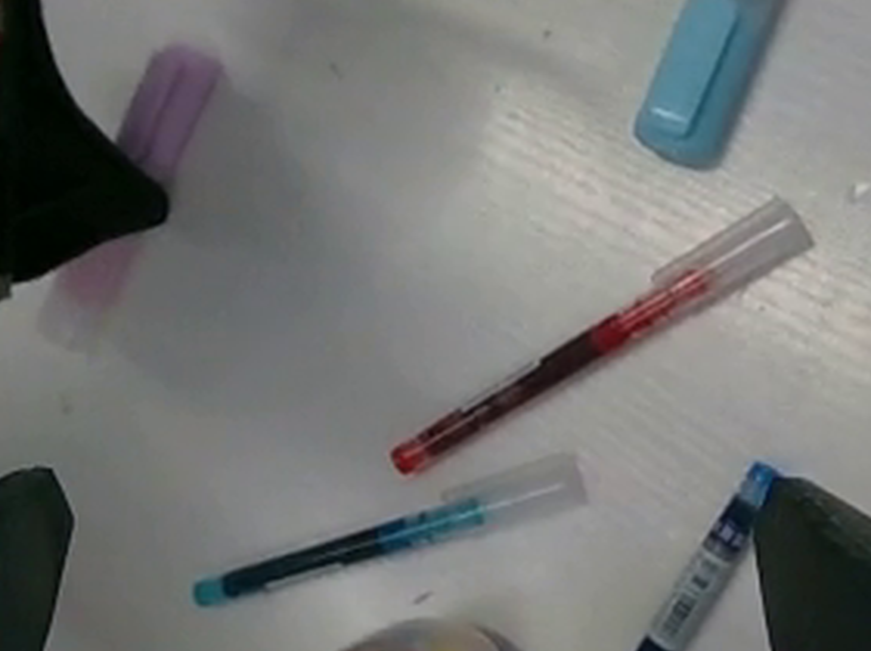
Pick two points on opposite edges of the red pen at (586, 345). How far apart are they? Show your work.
True size ~ 14.0 cm
Opposite edges: (395, 461), (799, 218)
Size in pixels = sqrt((799 - 395)**2 + (461 - 218)**2) = 471 px
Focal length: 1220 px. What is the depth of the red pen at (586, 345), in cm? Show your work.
Depth = focal length * true size / size in pixels = 1220 * 14.0 / 471 = 36.3 cm
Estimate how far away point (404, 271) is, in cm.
39.2
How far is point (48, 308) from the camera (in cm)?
46.1
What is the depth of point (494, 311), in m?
0.376
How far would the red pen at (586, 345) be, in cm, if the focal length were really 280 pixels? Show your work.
Depth = focal length * true size / size in pixels = 280 * 14.0 / 471 = 8.3 cm
